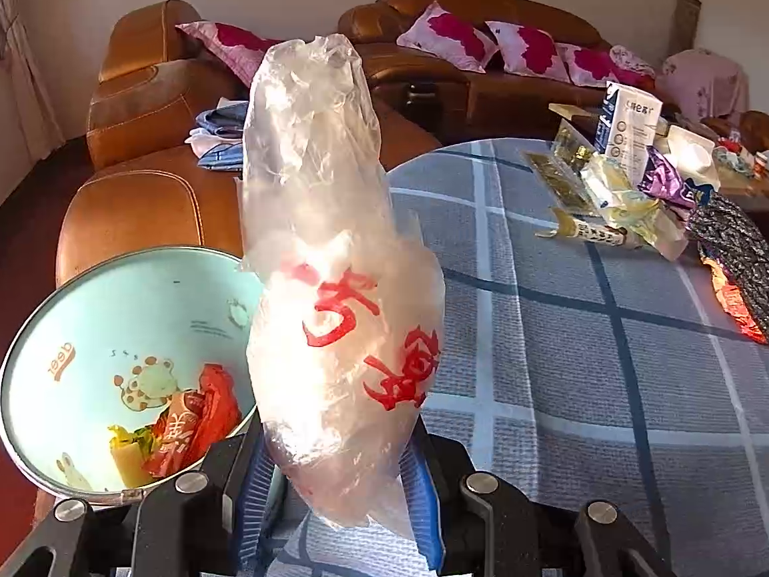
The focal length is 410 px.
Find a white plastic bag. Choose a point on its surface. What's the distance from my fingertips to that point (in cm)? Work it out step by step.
Where the fingertips would meet: pixel (334, 412), depth ~ 13.1 cm
White plastic bag: pixel (347, 322), depth ~ 8.9 cm
Forward = object depth - fingertip depth = 8.9 - 13.1 = -4.2 cm
Right of the fingertips ~ 0.3 cm
Down from the fingertips ~ -3.1 cm
Distance = sqrt(forward**2 + right**2 + down**2) = sqrt((-4.2)**2 + 0.3**2 + (-3.1)**2) = 5.2 cm
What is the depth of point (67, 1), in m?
1.547
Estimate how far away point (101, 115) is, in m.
0.971
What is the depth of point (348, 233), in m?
0.095
